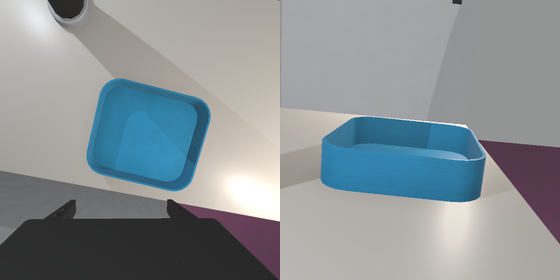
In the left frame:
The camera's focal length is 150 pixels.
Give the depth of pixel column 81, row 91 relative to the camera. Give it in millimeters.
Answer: 350
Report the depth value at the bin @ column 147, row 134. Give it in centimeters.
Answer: 37.6
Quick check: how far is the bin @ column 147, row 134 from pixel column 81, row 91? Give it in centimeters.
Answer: 19.3
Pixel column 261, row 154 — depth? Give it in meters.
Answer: 0.419
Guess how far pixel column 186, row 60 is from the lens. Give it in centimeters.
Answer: 37.3
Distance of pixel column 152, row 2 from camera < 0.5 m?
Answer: yes
